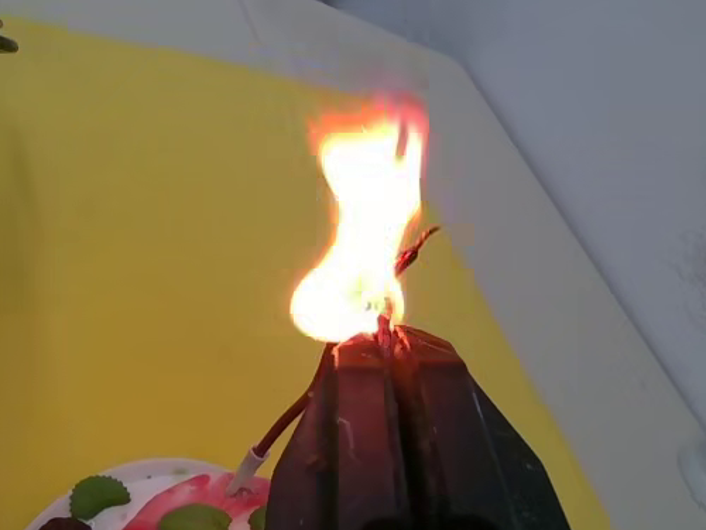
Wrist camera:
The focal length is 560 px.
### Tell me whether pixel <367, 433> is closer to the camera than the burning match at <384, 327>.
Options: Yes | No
Yes

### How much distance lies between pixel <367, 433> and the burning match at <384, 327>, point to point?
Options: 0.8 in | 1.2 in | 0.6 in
1.2 in

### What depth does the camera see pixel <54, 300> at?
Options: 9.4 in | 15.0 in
9.4 in

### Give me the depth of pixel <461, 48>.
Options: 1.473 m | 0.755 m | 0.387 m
0.755 m

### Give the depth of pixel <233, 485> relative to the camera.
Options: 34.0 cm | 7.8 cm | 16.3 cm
16.3 cm

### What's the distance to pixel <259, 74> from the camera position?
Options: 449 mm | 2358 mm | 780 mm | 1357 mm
449 mm

